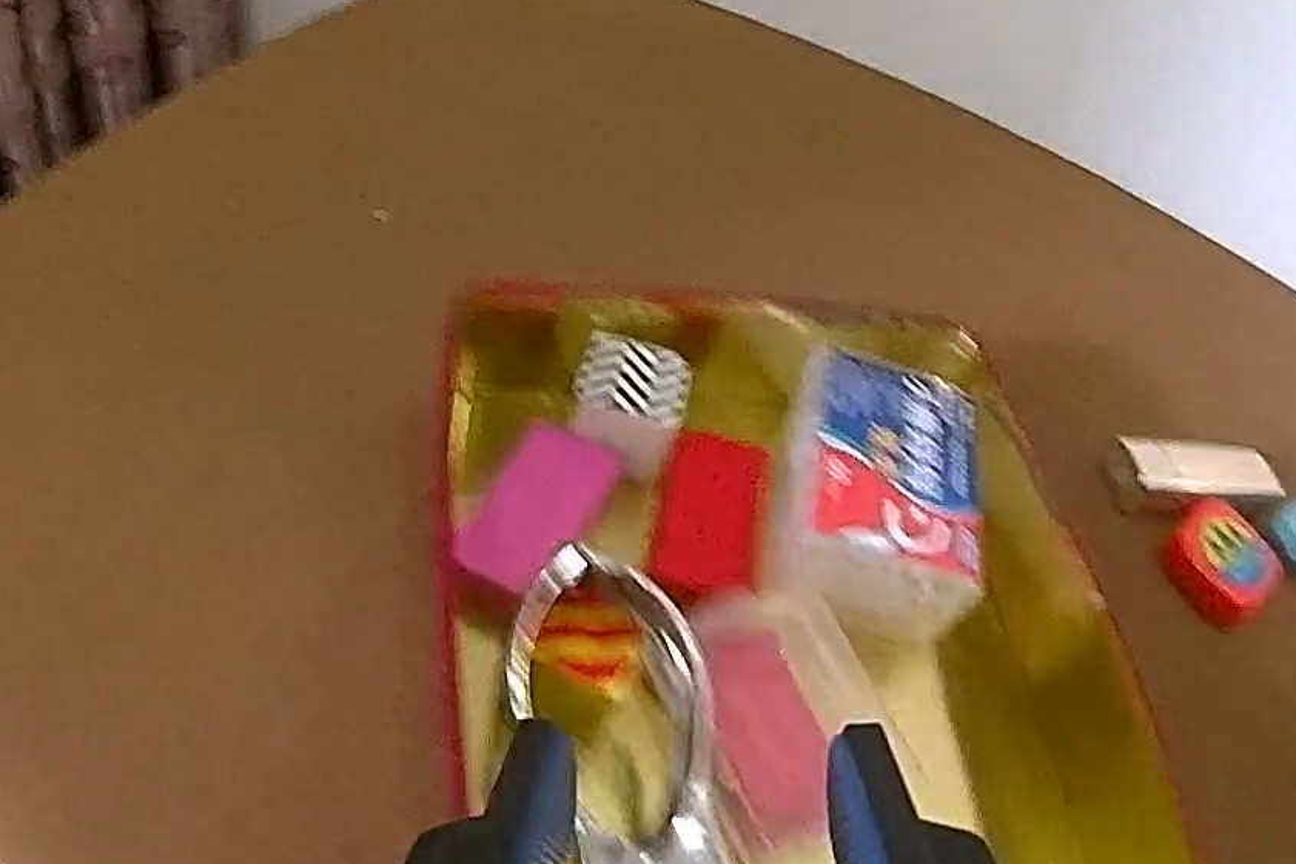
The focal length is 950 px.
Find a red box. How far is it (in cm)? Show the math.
Position in the image: (714, 510)
Edges: (654, 511), (759, 528)
Size in pixels = √((759 - 654)² + (528 - 511)²) = 106 px
Actual size ≈ 3.1 cm
Distance = focal length · actual size / size in pixels = 950 · 3.1 / 106 = 27.8 cm
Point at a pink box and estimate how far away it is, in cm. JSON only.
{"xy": [533, 518], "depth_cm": 25.9}
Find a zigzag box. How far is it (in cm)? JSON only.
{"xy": [635, 370], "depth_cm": 28.5}
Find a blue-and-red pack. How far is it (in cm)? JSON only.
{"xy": [885, 495], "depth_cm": 26.8}
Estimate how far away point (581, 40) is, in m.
0.504
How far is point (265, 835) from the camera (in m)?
0.211
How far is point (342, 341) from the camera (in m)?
0.320
